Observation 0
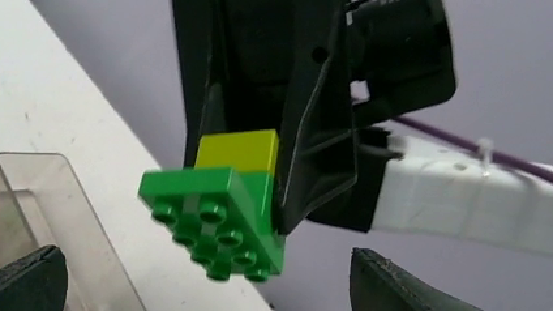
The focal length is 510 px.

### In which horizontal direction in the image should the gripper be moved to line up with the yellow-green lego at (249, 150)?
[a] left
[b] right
b

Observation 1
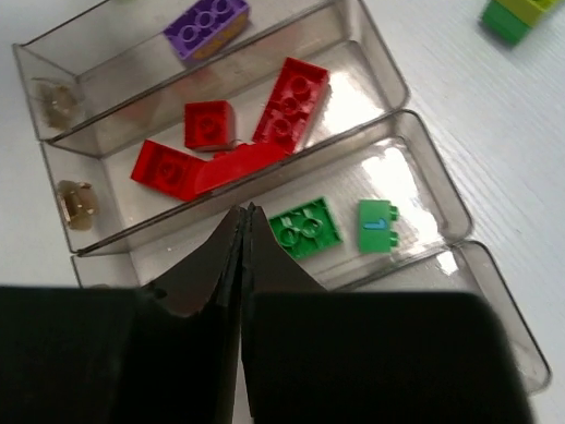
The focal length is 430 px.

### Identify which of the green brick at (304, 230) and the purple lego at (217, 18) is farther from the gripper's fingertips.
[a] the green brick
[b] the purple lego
b

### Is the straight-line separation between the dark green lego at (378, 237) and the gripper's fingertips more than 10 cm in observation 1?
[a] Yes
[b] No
a

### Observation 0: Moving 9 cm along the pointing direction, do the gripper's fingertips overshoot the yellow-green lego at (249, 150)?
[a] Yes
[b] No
a

